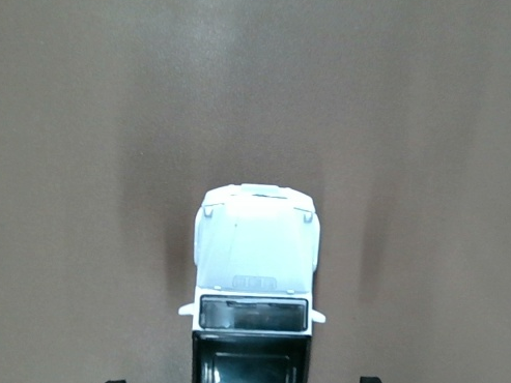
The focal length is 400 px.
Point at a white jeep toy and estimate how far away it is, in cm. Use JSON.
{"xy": [252, 327], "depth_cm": 14.4}
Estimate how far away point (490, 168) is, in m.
0.18
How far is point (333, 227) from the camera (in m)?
0.18
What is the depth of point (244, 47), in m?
0.17
